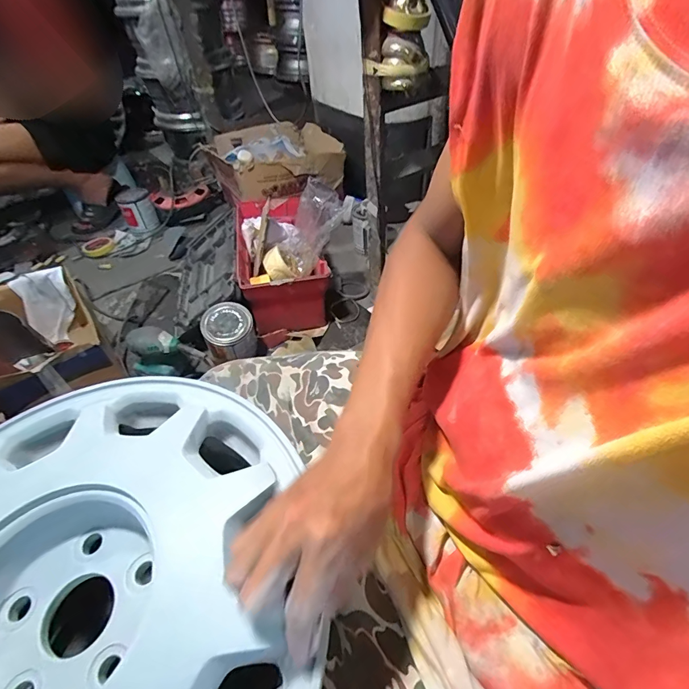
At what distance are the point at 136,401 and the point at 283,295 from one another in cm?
50.9

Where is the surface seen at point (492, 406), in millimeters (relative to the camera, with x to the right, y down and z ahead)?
(109, 46, 294)

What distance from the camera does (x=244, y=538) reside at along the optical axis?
0.281 m

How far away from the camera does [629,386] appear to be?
0.600 ft

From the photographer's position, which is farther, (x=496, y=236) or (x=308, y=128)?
(x=308, y=128)

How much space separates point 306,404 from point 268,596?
0.269m

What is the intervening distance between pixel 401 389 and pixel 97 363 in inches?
28.20

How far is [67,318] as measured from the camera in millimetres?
995

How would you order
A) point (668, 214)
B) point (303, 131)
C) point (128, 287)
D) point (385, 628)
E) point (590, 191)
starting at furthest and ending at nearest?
point (303, 131) → point (128, 287) → point (385, 628) → point (590, 191) → point (668, 214)

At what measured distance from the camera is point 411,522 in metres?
0.359

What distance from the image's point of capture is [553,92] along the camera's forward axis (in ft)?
0.636

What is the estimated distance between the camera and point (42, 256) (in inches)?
53.38

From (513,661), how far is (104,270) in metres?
1.427

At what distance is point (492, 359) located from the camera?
31.4 centimetres

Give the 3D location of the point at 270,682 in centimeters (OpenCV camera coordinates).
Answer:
(-5.4, 24.6, 29.0)

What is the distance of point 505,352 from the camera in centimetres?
29.4

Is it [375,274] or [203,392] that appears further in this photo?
[375,274]

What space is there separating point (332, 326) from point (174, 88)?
1.125m

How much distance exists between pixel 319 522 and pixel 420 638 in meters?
0.148

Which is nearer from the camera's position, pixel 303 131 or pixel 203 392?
pixel 203 392

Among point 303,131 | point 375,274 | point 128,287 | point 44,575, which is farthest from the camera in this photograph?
point 303,131

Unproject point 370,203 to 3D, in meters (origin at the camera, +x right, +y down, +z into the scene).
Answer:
(0.059, -0.322, 0.912)

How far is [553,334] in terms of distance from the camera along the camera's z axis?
227 millimetres
